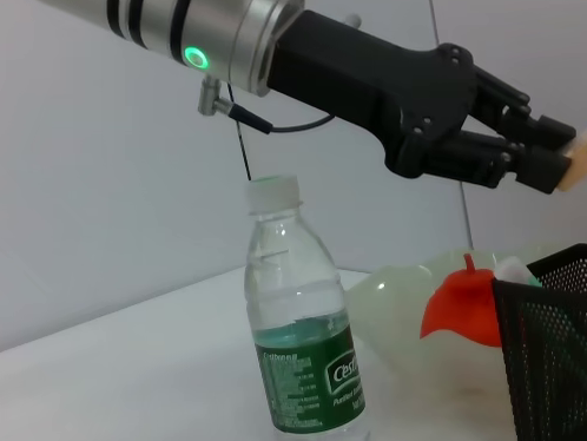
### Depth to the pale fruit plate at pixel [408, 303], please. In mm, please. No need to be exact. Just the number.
618

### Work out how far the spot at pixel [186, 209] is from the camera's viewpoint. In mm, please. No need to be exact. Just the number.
968

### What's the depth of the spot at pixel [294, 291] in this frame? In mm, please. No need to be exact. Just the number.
410

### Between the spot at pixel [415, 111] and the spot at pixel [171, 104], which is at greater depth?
spot at pixel [171, 104]

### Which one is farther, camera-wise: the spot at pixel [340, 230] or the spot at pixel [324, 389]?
spot at pixel [340, 230]

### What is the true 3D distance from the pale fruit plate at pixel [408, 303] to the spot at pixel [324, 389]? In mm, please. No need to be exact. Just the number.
219

